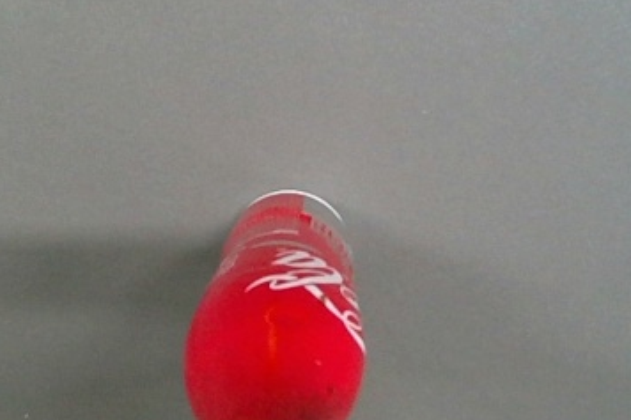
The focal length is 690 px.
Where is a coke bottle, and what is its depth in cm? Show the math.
Pixel: (273, 346)
Endpoints: (189, 396), (353, 406)
Apparent span = √((353 - 189)² + (406 - 396)²) = 164 px
Physical span ≈ 4.2 cm
Depth = focal length × physical span / apparent span = 690 × 4.2 / 164 = 17.7 cm
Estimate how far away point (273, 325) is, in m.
0.171
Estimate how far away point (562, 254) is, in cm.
29.9
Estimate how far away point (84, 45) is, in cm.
27.8
